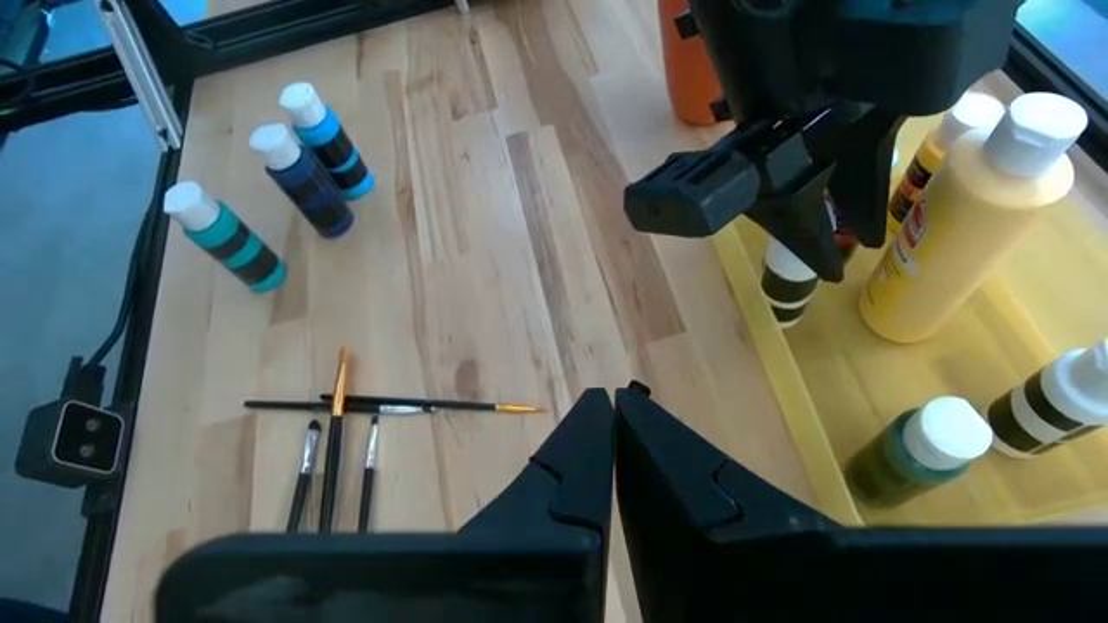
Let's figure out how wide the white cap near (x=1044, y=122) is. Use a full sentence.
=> The true width of the white cap near (x=1044, y=122) is 2.6 cm.
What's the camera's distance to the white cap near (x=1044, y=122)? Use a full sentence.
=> The image puts the white cap near (x=1044, y=122) at a depth of 22.2 cm.
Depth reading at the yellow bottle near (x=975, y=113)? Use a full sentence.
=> The estimated depth of the yellow bottle near (x=975, y=113) from the camera is 30.8 cm.
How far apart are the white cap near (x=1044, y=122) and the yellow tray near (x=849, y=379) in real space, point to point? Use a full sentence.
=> The actual distance between the white cap near (x=1044, y=122) and the yellow tray near (x=849, y=379) is close to 17.4 cm.
